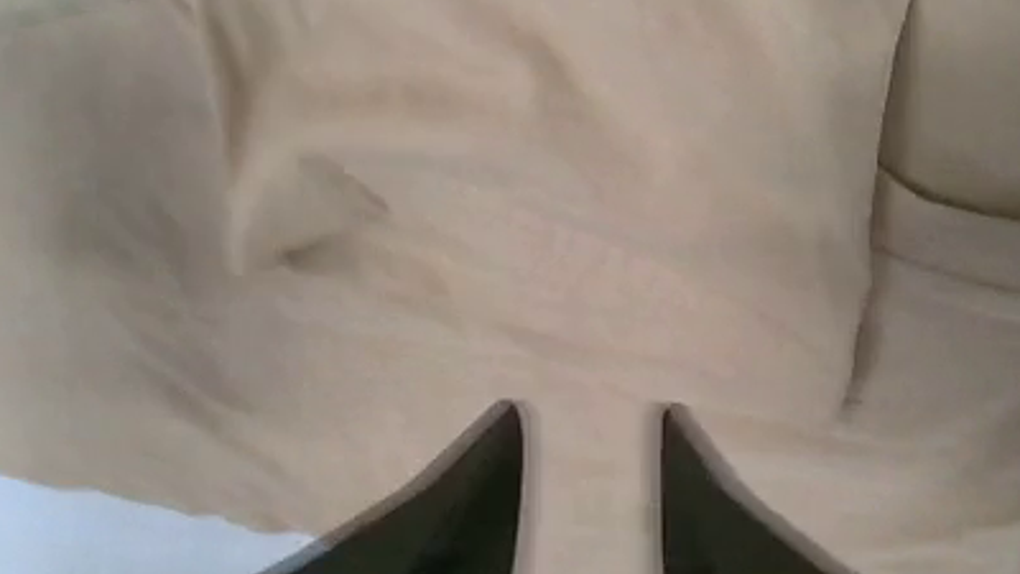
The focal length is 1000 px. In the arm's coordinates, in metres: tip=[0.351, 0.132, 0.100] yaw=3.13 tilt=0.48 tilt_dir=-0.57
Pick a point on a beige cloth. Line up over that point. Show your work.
Beige cloth: pixel (457, 67)
Where the gripper would land: (772, 159)
Error right in the image ≈ -0.076 m
Error up in the image ≈ 0.008 m
Image right, in the arm's axes = (cos(yaw), sin(yaw)) = (cos(3.13), sin(3.13)) = (-1.000, 0.012)
Image up, in the arm's axes = (-sin(yaw), cos(yaw)) = (-0.012, -1.000)
Move = error right · image right + error up · image up = -0.076 · (-1.000, 0.012) + 0.008 · (-0.012, -1.000) = (0.076, -0.009) m
New position = tip + move = (0.351, 0.132) + (0.076, -0.009) = (0.427, 0.123) m
Distance to move = √(0.076² + (-0.009)²) = 0.077 m
Already lined up (within 0.02 m)? 0.077 ≥ 0.02, so no
